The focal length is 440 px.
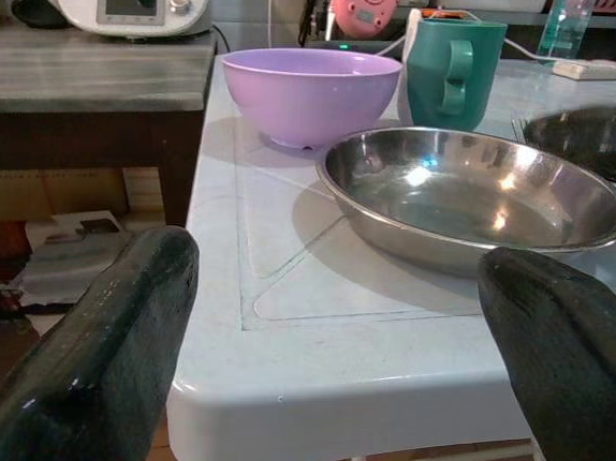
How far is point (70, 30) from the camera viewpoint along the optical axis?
33.95 inches

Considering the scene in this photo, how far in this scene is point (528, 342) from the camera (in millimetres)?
80

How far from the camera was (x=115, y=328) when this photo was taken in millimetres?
62

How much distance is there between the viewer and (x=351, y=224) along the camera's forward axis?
0.238 m

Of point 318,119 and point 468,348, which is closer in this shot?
point 468,348

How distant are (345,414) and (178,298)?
0.315 feet

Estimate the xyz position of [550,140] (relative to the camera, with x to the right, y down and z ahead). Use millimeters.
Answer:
(185, -69, 332)

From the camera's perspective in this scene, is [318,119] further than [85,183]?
No

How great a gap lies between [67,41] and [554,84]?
82.3 cm

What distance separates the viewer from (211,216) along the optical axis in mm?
254

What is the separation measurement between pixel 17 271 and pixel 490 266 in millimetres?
1213

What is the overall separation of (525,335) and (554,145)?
297mm

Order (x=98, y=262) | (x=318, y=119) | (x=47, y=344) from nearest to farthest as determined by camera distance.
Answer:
1. (x=47, y=344)
2. (x=318, y=119)
3. (x=98, y=262)

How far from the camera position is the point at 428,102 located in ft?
1.148

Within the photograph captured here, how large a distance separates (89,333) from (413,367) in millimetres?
127

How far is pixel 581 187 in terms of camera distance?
241 mm

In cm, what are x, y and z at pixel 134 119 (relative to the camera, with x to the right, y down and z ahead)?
(-20.1, -12.9, 50.3)

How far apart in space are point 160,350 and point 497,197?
24.9cm

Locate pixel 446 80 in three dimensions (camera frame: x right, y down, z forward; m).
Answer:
(0.104, -0.112, 0.324)

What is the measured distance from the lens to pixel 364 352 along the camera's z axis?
0.166 metres

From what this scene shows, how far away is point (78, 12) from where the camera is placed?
743 millimetres

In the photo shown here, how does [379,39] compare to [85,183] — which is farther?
[85,183]

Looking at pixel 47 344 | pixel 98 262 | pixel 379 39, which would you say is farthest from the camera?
pixel 98 262
